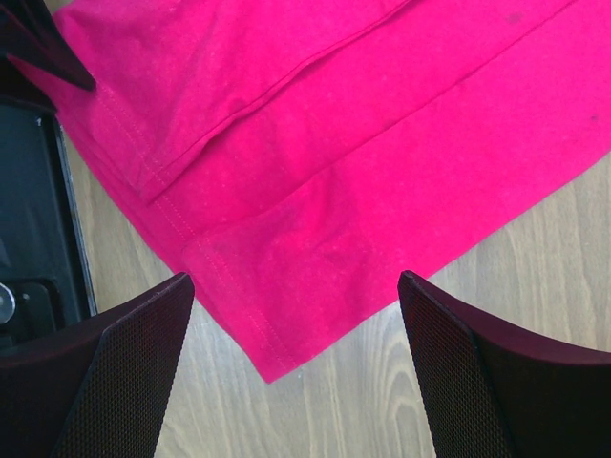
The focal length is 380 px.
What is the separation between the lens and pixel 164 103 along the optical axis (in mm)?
216

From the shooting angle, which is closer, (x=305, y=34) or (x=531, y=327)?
(x=305, y=34)

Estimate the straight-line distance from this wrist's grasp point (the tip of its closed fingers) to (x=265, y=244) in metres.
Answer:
0.08

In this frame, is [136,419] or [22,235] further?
[22,235]

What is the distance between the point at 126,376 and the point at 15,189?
0.19 m

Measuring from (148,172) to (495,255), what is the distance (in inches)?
8.69

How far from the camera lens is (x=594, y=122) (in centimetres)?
22.3

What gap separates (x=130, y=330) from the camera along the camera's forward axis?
9.9 cm

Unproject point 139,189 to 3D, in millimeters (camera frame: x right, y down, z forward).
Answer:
(-100, -25, 222)

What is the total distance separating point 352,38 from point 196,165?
0.384 ft

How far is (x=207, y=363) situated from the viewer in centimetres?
24.3

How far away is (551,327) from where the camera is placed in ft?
0.80

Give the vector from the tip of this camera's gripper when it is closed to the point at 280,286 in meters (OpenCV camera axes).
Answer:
(-0.011, 0.015, 0.082)

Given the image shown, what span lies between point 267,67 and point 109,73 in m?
0.09

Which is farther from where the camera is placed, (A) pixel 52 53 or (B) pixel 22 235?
(B) pixel 22 235

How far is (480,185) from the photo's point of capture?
0.23 m

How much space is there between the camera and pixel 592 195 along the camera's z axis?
234 mm

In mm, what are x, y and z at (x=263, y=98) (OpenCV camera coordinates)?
(-26, -77, 217)

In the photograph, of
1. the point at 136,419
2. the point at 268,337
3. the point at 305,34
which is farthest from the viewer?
the point at 268,337

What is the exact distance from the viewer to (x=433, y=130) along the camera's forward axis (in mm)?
222

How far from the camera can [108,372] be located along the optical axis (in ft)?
0.29

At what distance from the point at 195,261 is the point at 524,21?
0.790ft

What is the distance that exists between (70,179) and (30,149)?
0.095 feet

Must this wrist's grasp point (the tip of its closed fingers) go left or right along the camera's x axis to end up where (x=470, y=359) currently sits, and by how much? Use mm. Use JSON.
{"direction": "right", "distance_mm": 43}

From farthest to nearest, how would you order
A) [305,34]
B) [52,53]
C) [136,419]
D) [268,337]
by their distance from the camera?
1. [268,337]
2. [305,34]
3. [52,53]
4. [136,419]

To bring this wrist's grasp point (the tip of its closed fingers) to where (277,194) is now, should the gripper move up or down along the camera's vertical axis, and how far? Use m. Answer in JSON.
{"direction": "up", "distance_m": 0.042}

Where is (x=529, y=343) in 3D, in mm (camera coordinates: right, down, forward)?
(46, 23, 77)
